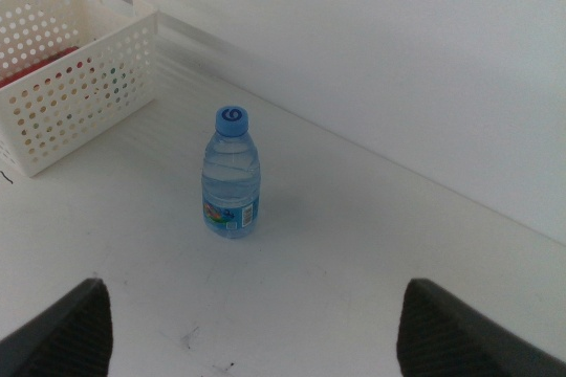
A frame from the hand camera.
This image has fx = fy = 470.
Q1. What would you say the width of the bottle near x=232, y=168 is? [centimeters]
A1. 6 cm

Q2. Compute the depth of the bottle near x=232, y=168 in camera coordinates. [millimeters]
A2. 471 mm

